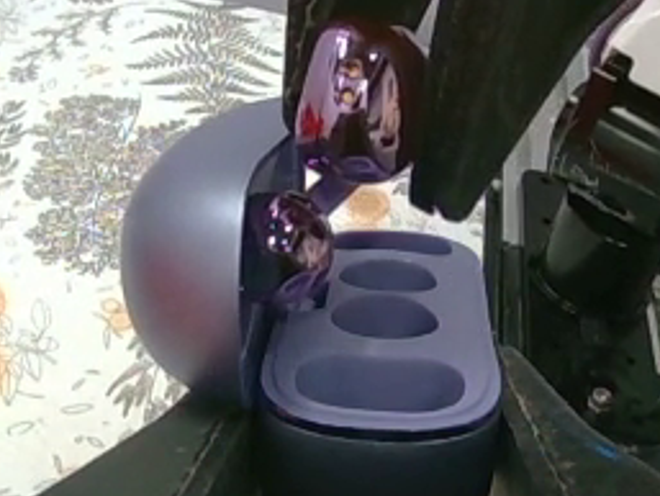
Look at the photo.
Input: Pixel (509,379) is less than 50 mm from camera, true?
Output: no
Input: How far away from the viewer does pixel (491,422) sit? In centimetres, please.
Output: 10.7 cm
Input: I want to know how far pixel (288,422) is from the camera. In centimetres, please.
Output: 10.6 cm
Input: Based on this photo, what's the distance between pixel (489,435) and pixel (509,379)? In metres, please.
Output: 0.017 m
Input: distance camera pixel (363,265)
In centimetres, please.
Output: 14.0 cm
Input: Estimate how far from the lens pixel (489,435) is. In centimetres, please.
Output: 10.7 cm
